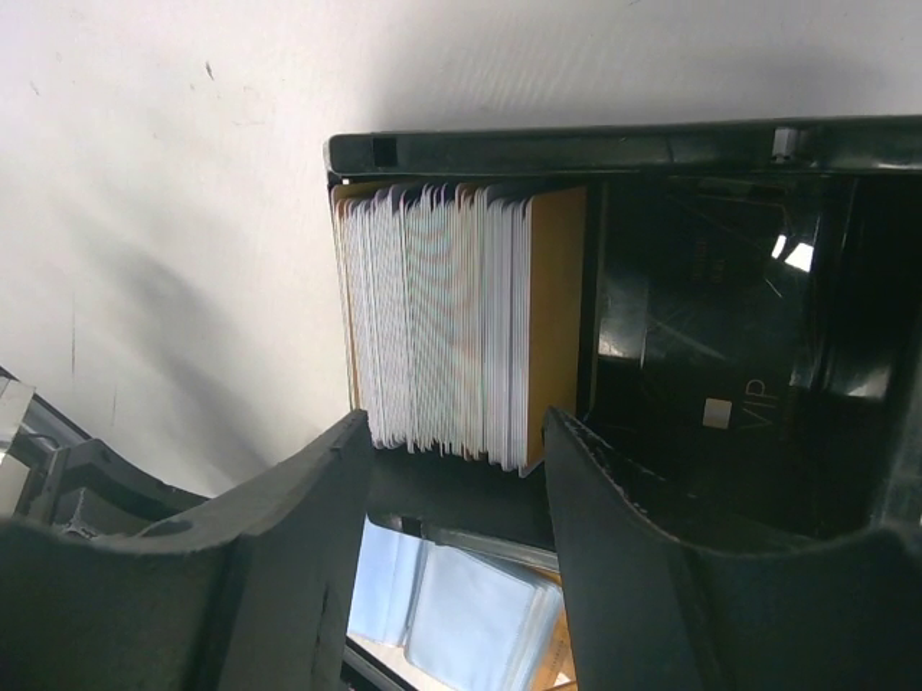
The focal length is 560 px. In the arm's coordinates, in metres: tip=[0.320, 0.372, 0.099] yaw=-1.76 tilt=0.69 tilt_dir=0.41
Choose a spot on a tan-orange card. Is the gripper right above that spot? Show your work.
Tan-orange card: at (556, 317)
Where the gripper would land: (493, 386)
Error right in the picture ≈ 0.013 m
Error up in the picture ≈ 0.019 m
Picture right, in the arm's axes = (cos(yaw), sin(yaw)) = (cos(-1.76), sin(-1.76)) = (-0.188, -0.982)
Picture up, in the arm's axes = (-sin(yaw), cos(yaw)) = (0.982, -0.188)
Move = error right × picture right + error up × picture up = 0.013 × (-0.188, -0.982) + 0.019 × (0.982, -0.188) = (0.016, -0.016) m
Target = tip + move = (0.320, 0.372) + (0.016, -0.016) = (0.336, 0.356) m
Length of the move = √(0.016² + (-0.016)²) = 0.023 m
Lined up (within 0.02 m)? 0.023 ≥ 0.02, so no
